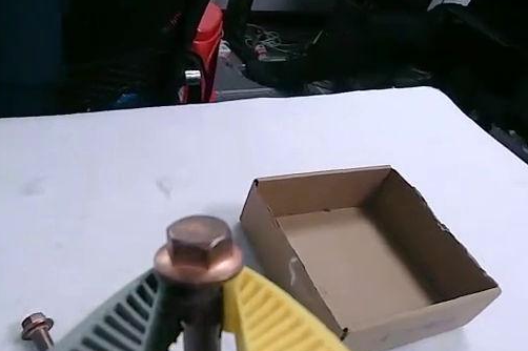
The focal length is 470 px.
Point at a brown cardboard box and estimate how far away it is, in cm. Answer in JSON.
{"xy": [349, 240], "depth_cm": 44.3}
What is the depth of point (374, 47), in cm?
164.6
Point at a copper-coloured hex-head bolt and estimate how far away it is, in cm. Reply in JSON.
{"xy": [200, 254], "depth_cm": 11.3}
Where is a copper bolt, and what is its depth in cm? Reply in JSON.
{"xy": [37, 326], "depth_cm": 30.2}
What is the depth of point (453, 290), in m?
0.40
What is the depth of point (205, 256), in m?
0.11
